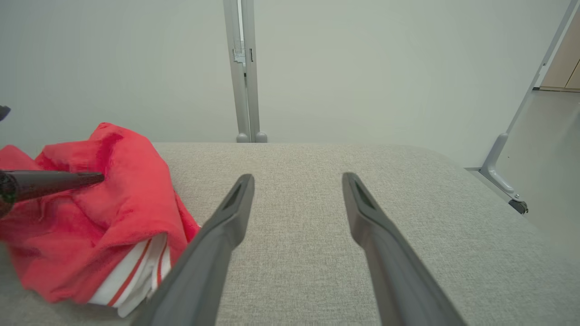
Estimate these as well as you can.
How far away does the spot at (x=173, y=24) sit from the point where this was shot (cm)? 56 cm from the camera.
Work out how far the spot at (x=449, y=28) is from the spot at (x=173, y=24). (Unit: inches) 30 in or so.
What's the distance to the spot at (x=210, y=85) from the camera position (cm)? Approximately 65 cm.
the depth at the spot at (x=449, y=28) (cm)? That's 62 cm.
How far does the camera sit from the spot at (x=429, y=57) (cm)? Looks like 66 cm.
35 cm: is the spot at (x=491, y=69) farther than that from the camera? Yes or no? Yes.
